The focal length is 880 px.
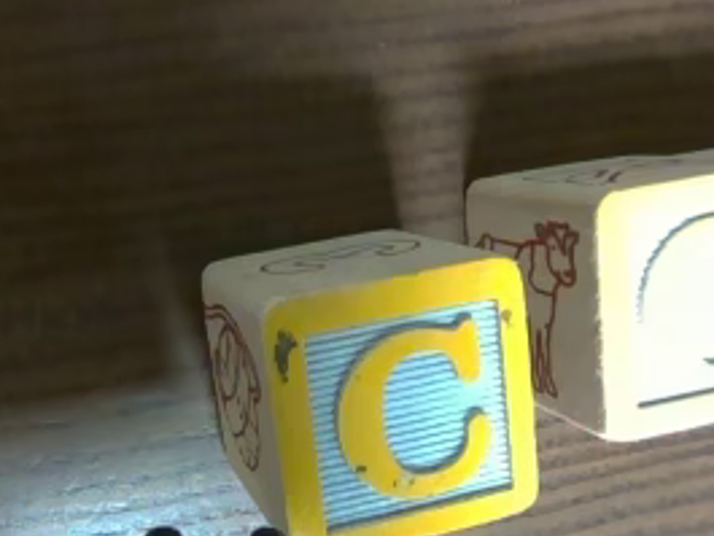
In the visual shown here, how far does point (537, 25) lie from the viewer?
13.0cm

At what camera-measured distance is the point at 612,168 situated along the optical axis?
0.125 meters

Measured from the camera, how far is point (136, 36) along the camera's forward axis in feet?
0.358

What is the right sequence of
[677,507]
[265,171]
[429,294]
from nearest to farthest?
[429,294]
[265,171]
[677,507]

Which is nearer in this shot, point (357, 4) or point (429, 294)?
point (429, 294)

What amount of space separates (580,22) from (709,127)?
2.8 centimetres

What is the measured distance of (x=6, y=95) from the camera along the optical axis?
104mm

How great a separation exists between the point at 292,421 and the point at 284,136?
0.042 meters

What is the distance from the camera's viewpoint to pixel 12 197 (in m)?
0.106

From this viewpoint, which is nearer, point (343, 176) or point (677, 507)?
point (343, 176)

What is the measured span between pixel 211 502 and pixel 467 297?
49 millimetres

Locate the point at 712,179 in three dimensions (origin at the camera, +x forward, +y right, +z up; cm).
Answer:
(10.8, 4.0, 1.0)

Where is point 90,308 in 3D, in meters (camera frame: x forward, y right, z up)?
(0.111, -0.035, -0.005)

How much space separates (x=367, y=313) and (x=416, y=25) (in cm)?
4.8

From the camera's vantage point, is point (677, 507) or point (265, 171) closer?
point (265, 171)

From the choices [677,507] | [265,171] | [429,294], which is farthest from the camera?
[677,507]

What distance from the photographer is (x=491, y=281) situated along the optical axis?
0.327ft

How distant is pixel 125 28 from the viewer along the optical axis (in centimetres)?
10.9

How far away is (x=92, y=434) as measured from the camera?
0.114 meters

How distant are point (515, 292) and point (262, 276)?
0.029 m

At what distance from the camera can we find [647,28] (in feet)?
0.451

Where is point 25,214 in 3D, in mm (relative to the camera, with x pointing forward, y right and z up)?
(107, -42, 7)

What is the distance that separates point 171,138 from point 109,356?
0.099ft
